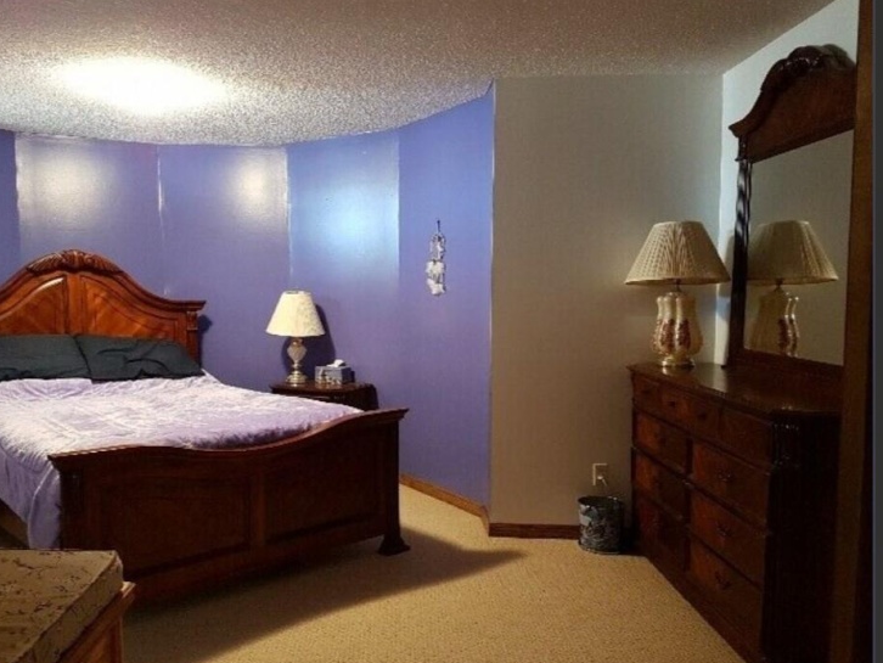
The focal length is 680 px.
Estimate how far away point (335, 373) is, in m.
4.574
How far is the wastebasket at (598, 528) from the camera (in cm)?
315.6
